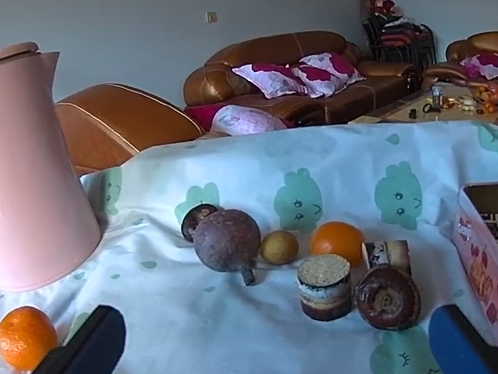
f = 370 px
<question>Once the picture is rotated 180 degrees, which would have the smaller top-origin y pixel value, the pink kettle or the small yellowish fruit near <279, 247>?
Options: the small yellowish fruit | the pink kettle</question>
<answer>the small yellowish fruit</answer>
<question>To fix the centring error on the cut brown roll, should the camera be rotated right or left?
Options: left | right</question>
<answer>right</answer>
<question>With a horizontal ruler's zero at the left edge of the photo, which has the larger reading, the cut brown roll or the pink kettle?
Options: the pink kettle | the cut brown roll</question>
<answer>the cut brown roll</answer>
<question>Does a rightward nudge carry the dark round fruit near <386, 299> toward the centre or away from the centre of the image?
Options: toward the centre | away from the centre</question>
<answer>away from the centre</answer>
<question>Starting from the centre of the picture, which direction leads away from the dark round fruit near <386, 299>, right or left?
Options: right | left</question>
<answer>left</answer>
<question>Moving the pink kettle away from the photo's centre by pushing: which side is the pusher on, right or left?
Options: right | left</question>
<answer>right</answer>
